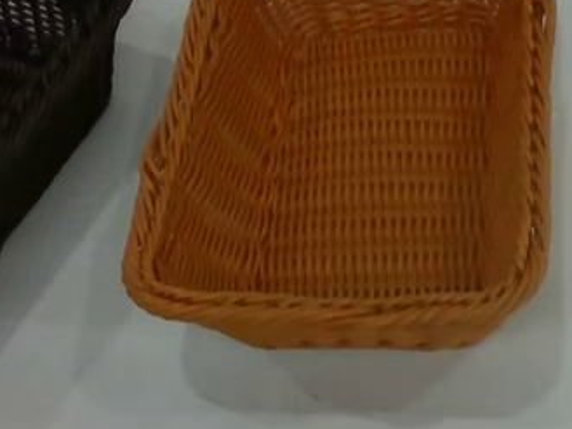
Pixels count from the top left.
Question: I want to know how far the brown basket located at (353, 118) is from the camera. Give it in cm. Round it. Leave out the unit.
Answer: 60

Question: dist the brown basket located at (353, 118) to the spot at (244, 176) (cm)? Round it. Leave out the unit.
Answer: 8

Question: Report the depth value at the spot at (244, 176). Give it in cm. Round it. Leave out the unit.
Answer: 56

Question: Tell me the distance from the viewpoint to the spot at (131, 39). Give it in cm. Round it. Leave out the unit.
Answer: 68

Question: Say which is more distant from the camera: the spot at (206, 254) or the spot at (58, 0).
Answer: spot at (58, 0)

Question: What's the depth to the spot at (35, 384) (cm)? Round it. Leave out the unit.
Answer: 55

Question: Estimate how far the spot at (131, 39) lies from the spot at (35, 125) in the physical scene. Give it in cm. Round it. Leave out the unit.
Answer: 14

